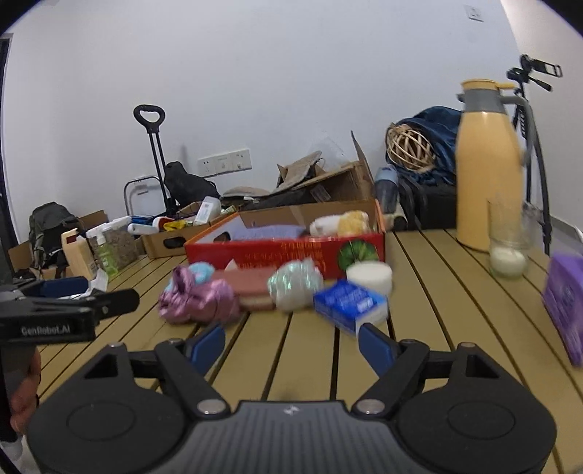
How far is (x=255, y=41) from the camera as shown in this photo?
872 mm

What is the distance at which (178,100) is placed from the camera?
1028 millimetres

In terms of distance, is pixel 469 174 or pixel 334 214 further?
pixel 334 214

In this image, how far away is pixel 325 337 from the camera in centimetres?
28.0

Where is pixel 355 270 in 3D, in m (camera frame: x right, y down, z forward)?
(0.081, 0.009, 0.345)

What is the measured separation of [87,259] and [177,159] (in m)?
0.757

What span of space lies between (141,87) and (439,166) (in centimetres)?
141.0

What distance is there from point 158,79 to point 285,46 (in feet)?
2.100

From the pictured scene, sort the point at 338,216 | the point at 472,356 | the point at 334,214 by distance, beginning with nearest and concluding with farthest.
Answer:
1. the point at 472,356
2. the point at 338,216
3. the point at 334,214

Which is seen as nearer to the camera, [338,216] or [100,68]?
[338,216]

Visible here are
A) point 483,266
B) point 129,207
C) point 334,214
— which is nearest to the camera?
point 483,266

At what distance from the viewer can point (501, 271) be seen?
1.007 feet

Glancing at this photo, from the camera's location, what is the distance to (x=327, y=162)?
0.994 metres

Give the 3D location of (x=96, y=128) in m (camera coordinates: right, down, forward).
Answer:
(-1.135, -0.777, 1.112)

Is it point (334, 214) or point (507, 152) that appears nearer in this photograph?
point (507, 152)

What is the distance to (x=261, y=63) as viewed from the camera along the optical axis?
3.008 feet

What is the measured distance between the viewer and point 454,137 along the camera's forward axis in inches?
29.05

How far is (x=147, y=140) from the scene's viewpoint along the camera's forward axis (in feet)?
3.684

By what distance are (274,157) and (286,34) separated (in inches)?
22.68

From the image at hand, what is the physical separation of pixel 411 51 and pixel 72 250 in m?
1.385

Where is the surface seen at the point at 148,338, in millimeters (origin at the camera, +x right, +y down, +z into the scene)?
(-192, 100, 316)

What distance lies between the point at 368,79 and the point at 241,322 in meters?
1.049

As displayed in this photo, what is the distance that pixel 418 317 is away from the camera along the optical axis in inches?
11.02
